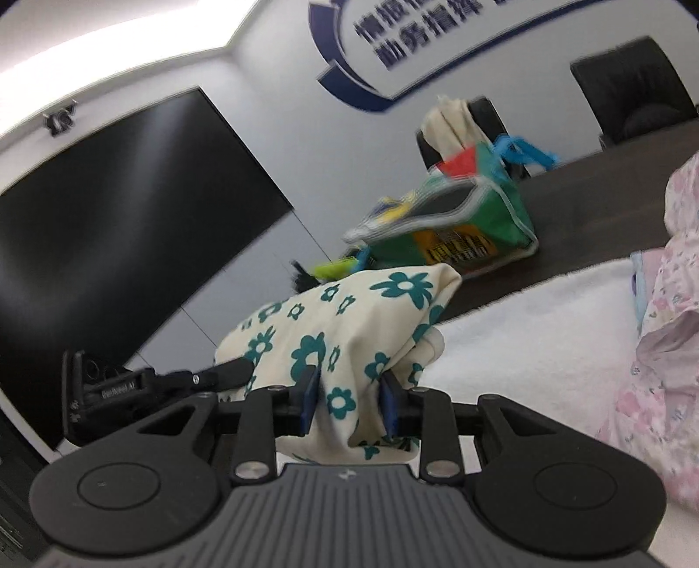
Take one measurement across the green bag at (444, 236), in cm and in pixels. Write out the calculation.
Actual span ≈ 16.5 cm
Endpoints: (417, 189), (467, 277)
Span in the image = √((467 − 417)² + (277 − 189)²) = 101 px
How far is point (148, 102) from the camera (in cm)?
186.8
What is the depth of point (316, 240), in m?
2.676
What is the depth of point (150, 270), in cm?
174.9
